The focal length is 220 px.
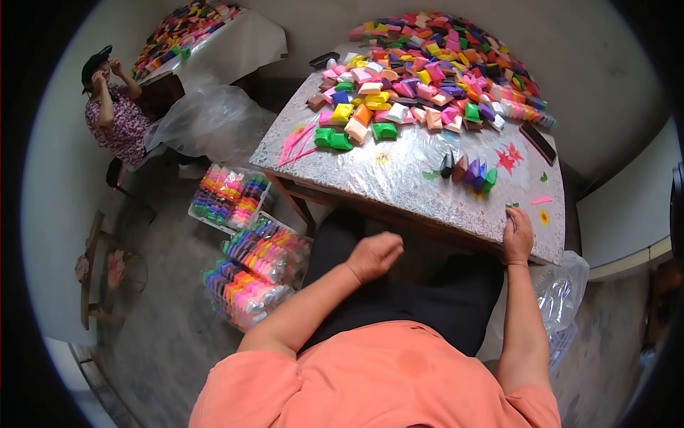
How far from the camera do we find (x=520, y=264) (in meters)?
0.38

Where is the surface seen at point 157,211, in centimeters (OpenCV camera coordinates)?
(-140.9, -4.6, 110.0)

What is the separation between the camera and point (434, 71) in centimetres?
52.0

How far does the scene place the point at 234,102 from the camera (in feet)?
3.03

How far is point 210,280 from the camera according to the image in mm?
637

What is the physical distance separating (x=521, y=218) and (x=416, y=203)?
265 millimetres

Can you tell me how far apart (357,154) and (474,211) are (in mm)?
311

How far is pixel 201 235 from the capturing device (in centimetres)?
111.4

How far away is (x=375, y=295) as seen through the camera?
493 millimetres

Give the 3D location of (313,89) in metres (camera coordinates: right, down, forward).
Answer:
(-0.135, -0.415, 0.619)

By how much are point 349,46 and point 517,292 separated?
3.324 feet

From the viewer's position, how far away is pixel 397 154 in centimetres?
51.5

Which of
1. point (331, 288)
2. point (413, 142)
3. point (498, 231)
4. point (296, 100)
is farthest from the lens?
point (296, 100)

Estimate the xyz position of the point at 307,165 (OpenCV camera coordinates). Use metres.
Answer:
(-0.114, -0.127, 0.519)

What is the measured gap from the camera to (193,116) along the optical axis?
82.2 cm

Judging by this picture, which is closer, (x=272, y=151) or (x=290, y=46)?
(x=272, y=151)

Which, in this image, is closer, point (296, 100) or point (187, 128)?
point (296, 100)

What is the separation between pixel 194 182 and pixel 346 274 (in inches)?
54.57

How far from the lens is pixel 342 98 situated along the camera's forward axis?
54.4 cm

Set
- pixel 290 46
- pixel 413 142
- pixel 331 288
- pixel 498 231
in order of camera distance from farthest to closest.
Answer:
1. pixel 290 46
2. pixel 413 142
3. pixel 498 231
4. pixel 331 288

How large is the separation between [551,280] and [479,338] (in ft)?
1.54

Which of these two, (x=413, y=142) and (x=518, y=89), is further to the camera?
(x=518, y=89)

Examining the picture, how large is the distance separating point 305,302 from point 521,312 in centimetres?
39.9
